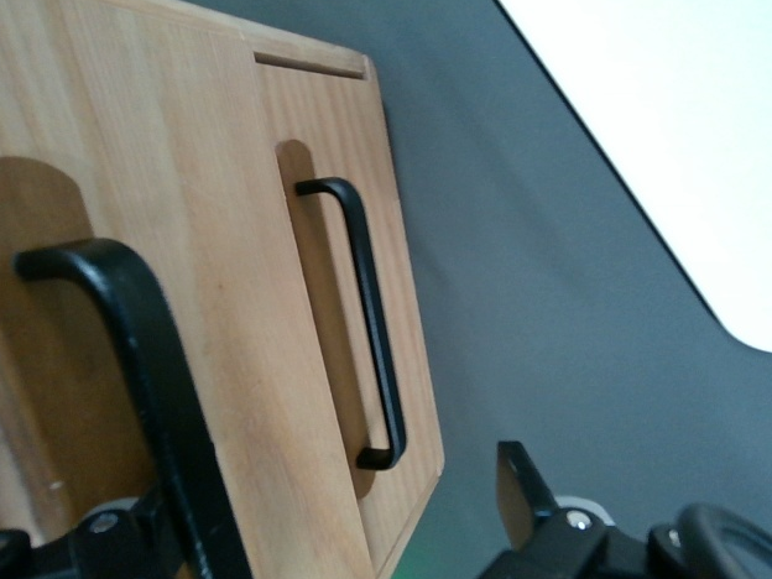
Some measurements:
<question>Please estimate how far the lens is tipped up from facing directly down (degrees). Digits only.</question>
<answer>32</answer>
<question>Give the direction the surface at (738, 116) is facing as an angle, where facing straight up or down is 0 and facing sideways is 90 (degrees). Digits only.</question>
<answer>2</answer>
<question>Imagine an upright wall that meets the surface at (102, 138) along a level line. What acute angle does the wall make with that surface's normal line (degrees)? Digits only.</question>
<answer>86</answer>
